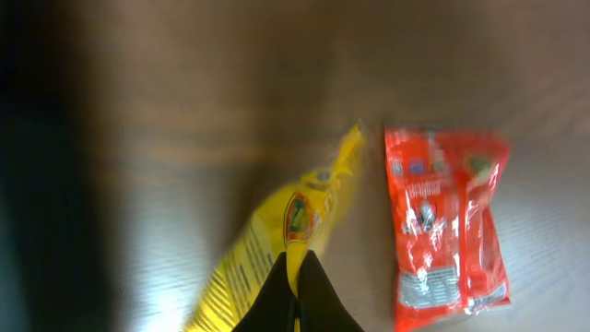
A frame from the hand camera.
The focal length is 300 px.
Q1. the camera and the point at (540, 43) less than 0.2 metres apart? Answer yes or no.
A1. no

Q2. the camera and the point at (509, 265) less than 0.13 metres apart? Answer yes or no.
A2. no

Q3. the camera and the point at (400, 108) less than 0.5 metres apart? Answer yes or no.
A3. yes

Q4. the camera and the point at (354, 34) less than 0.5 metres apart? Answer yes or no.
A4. yes

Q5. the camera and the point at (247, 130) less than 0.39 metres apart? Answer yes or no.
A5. yes

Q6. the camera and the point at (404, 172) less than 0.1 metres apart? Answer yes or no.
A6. no

